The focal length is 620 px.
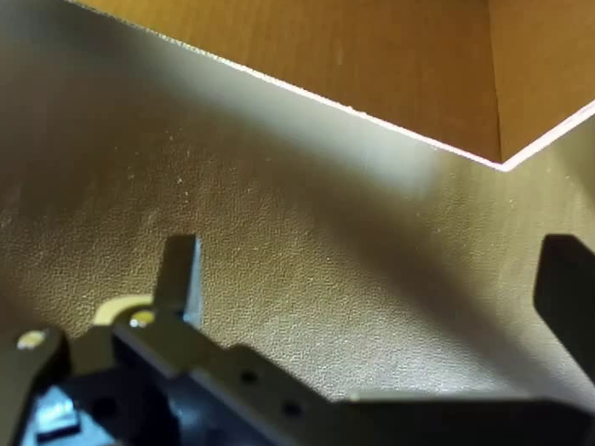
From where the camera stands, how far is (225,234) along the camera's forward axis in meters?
0.353

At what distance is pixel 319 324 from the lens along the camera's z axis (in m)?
0.376

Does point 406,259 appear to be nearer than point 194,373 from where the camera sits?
No

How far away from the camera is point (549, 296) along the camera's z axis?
0.160 metres

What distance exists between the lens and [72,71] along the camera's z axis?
12.60 inches

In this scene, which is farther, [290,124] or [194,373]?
[290,124]

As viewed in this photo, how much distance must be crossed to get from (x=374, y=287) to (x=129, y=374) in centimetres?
29.7

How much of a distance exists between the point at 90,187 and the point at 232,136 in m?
0.087

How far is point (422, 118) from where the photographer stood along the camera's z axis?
1.180 feet

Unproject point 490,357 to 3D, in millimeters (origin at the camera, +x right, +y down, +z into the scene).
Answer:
(129, 90, 435)

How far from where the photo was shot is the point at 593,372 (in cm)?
14.1

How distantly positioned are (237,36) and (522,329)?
28.3cm

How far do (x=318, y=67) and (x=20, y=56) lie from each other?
159 mm

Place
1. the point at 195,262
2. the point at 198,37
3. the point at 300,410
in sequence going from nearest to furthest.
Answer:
the point at 300,410 → the point at 195,262 → the point at 198,37

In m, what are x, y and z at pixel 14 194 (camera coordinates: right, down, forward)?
(-0.140, -0.014, 0.301)

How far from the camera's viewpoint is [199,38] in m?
0.320

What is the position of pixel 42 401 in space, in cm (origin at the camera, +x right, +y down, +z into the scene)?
(-3.9, 2.7, 9.4)

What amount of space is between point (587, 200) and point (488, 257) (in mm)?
117

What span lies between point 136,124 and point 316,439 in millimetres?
282

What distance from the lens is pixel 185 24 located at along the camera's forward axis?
0.320 meters

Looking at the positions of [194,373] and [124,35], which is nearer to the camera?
[194,373]

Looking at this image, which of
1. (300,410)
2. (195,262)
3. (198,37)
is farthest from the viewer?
(198,37)

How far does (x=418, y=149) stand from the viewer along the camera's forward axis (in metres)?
0.430
